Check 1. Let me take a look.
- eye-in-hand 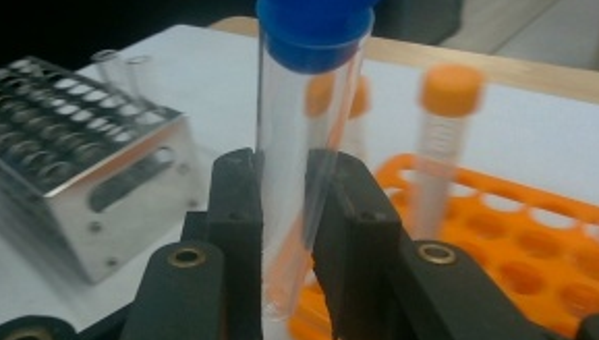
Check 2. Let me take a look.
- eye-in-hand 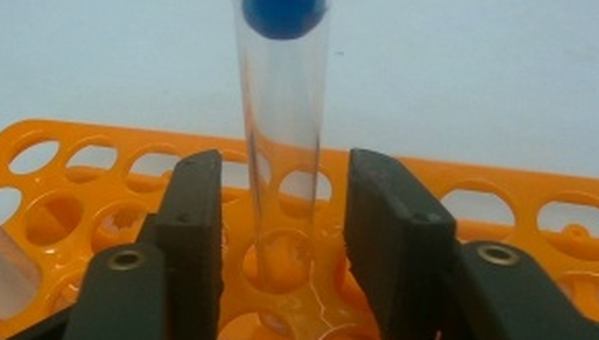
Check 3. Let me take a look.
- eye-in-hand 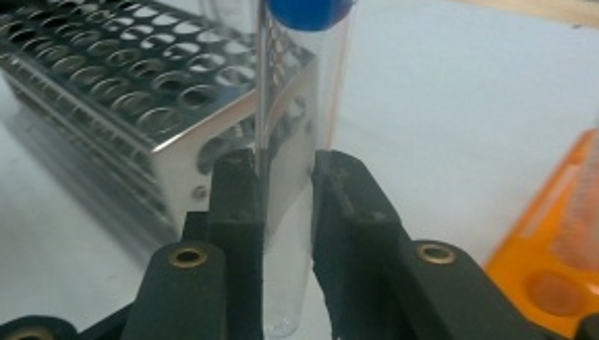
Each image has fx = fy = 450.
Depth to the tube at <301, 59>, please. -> 0.059 metres
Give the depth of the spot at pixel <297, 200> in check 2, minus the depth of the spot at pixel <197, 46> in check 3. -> -0.156 metres
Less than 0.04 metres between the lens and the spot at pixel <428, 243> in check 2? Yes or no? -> no
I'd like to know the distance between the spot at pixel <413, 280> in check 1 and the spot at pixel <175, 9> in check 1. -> 0.883 metres
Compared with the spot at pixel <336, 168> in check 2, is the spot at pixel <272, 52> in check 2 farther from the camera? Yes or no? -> no
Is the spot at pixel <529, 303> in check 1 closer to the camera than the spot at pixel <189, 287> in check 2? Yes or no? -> no
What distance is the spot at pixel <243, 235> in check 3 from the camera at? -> 0.076 metres
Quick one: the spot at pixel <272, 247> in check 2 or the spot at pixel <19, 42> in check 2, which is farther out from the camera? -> the spot at pixel <19, 42> in check 2
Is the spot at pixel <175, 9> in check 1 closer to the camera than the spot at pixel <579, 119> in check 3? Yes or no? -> no
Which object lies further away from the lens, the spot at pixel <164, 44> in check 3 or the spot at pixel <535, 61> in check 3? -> the spot at pixel <535, 61> in check 3
